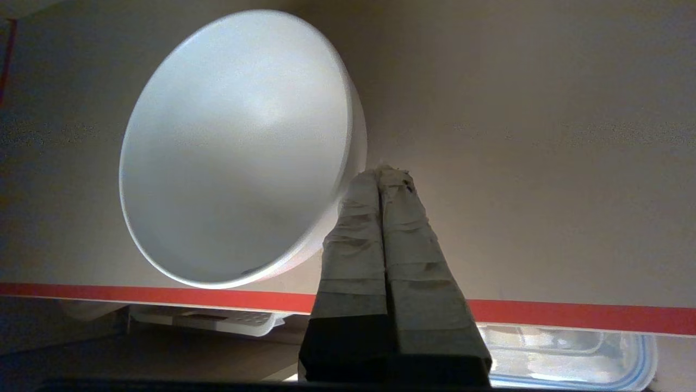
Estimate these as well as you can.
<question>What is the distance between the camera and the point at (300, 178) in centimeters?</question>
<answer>17.6</answer>
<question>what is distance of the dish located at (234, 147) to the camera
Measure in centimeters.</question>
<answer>18.8</answer>
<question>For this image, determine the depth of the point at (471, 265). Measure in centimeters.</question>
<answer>15.8</answer>
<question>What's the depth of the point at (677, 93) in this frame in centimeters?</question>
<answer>14.2</answer>
